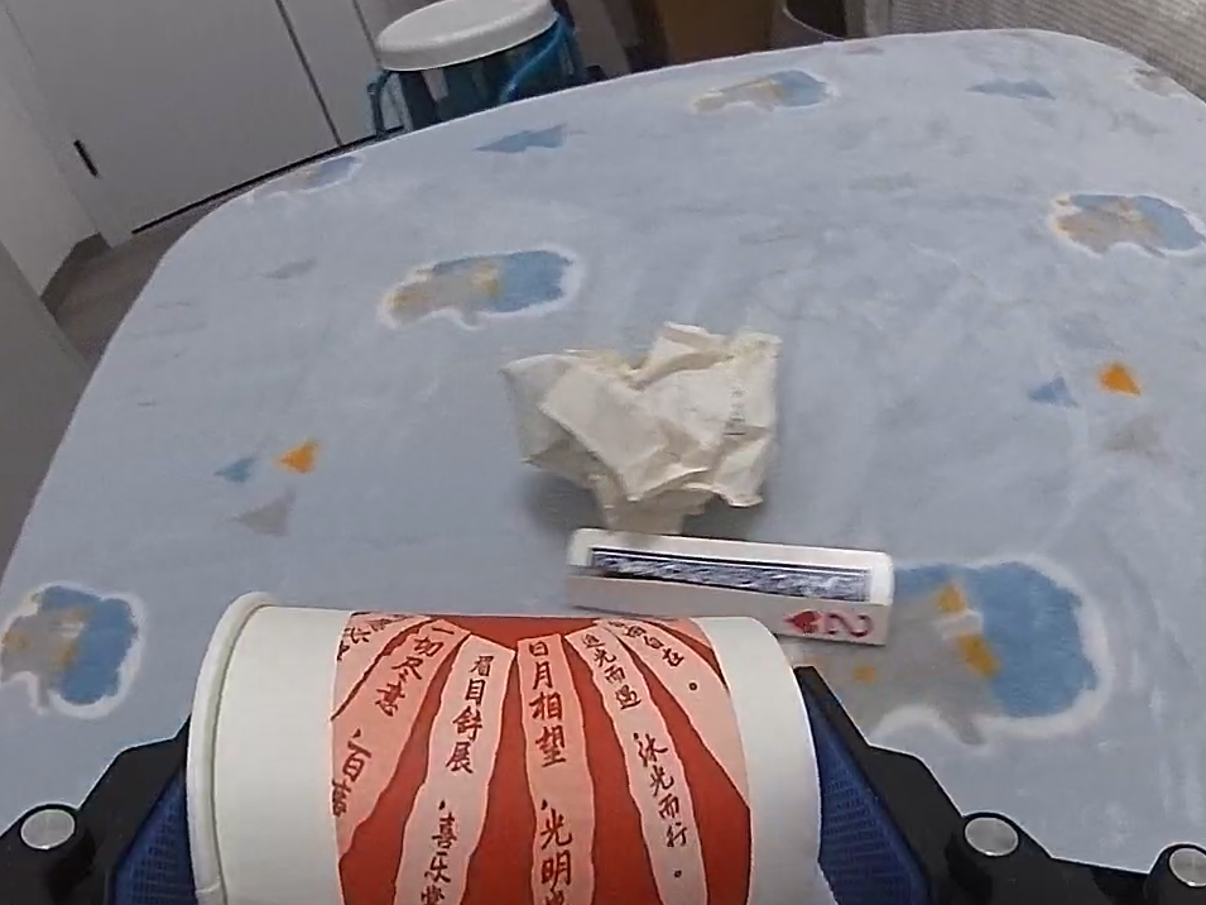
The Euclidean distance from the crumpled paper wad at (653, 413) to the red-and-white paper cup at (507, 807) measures twelve centimetres.
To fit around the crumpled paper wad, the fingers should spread seven centimetres.
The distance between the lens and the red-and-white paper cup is eight centimetres.
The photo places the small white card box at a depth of nineteen centimetres.
